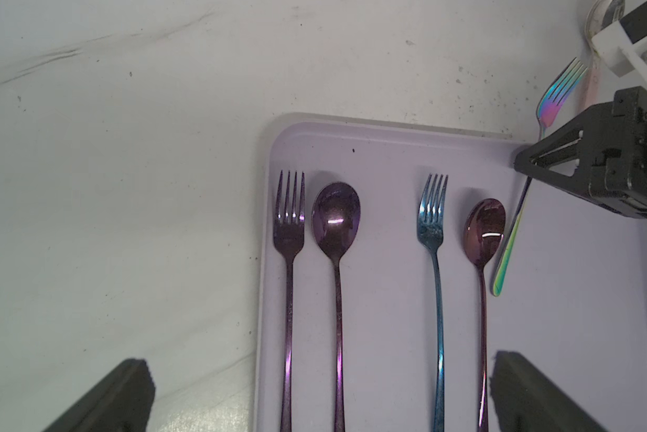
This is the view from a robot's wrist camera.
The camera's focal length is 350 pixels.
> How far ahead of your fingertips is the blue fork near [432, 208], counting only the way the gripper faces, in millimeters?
189
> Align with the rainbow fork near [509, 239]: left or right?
right
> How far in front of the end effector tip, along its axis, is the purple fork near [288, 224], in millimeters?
152
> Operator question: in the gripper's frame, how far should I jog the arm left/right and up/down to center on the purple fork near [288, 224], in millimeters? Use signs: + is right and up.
[-7, -65]
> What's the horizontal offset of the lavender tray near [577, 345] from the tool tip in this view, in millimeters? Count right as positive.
255
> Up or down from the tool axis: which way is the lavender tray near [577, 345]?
down
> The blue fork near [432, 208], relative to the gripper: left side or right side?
right
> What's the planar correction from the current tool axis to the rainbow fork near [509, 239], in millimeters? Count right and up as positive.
[191, -109]
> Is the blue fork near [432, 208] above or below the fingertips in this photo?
above
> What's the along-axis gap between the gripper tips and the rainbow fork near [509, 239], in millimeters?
193
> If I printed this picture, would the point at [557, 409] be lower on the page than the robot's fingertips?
yes
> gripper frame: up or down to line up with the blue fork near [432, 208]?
down
